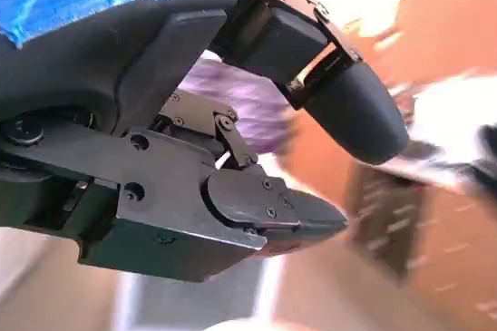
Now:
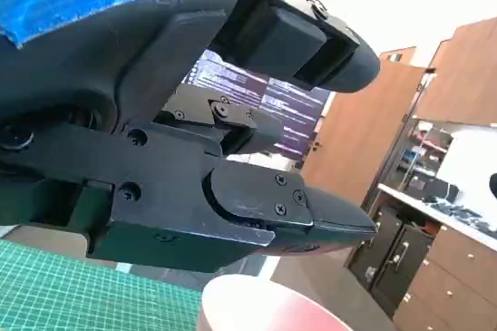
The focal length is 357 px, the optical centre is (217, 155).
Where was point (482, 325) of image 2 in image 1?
[485, 274]
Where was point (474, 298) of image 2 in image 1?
[473, 250]
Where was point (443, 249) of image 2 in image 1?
[433, 209]
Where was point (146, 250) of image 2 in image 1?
on the gripper
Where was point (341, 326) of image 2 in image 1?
out of view
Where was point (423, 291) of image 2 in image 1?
[424, 253]
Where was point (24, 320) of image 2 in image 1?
out of view
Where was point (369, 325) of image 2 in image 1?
[380, 300]
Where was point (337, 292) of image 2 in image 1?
[342, 274]
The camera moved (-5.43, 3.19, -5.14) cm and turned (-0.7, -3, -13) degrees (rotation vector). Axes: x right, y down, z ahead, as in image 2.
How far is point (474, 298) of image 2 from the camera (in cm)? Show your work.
Same point in image 1: (473, 250)
Lens distortion: small
Without the rotation = (473, 250) rotated by (0.7, 3, 13) degrees = (472, 308)
Parallax in y = 308 - 298 = 10 px
Pixels from centre = 308 - 155 = 153 px
Depth = (focal length · move down - pixels from centre · move ahead) / parallax = (357 · 3.19 - 153 · (-5.14)) / 10 = (1138.83 - (-786.42)) / 10 = 1925.25 / 10 = 192.5 cm
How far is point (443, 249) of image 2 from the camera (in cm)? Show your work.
Same point in image 1: (433, 209)
Lens distortion: small
Without the rotation = (433, 209) rotated by (0.7, 3, 13) degrees = (441, 257)
Parallax in y = 257 - 249 = 8 px, too small to triangulate
Estimated depth ≈ 226.0 cm
